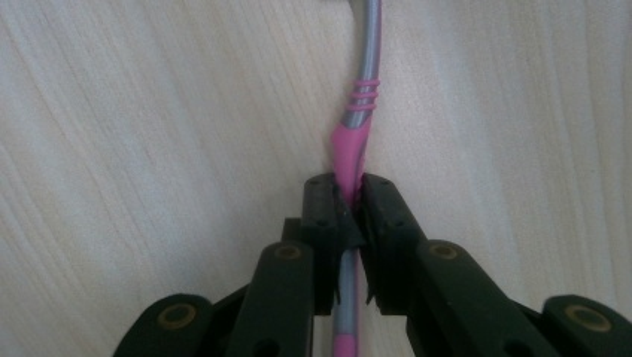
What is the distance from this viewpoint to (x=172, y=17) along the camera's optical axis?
9.2cm

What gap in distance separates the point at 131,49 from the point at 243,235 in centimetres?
6.6

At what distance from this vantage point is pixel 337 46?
9.6 cm

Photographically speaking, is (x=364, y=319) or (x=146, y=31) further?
(x=364, y=319)

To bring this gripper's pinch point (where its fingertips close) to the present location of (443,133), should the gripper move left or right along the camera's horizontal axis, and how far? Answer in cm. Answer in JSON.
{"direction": "right", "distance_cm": 3.2}

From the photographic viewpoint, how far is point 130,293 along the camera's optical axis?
11.3cm

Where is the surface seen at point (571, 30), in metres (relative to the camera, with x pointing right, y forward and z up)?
(0.078, 0.098, 0.046)

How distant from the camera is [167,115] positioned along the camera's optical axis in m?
0.10

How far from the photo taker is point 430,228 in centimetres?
11.2

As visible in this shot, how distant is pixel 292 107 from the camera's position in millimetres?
100

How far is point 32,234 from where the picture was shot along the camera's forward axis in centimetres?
10.7

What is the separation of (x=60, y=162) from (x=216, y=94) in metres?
0.06

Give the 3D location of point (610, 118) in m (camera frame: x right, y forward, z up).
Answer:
(0.096, 0.104, 0.020)

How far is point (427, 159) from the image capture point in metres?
0.10

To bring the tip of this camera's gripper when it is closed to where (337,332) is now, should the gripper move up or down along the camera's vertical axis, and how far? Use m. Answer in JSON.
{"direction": "down", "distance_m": 0.038}

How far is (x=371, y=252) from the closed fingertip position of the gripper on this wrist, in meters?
0.04

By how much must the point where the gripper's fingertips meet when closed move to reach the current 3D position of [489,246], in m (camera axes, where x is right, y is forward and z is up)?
(0.053, 0.001, -0.015)

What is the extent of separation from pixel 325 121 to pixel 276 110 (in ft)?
0.05

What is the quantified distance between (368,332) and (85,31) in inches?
5.30

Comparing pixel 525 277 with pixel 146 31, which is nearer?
pixel 146 31

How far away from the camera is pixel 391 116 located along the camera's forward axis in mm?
102

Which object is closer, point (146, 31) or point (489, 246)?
point (146, 31)

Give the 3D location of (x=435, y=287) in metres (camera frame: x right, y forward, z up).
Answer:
(0.022, 0.058, -0.020)

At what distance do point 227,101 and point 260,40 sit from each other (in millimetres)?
21
